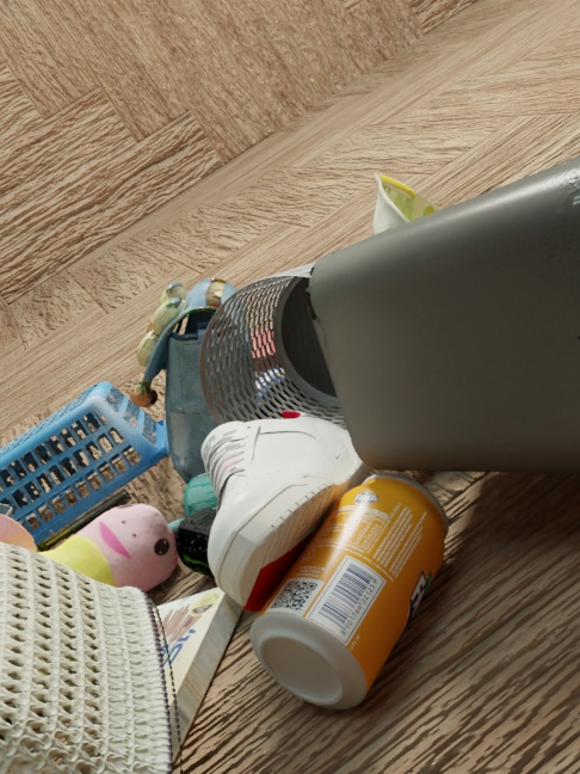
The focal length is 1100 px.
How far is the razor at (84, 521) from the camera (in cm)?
113.1
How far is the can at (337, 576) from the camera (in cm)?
68.8
